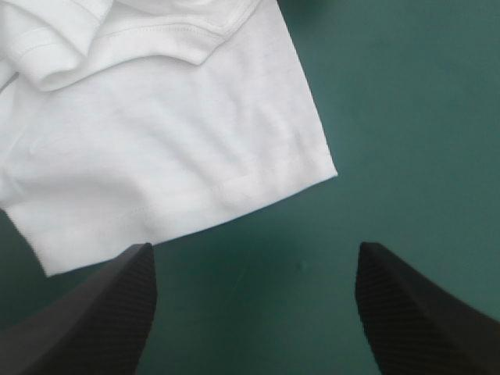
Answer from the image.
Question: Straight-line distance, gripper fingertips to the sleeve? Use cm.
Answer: Roughly 13.4 cm

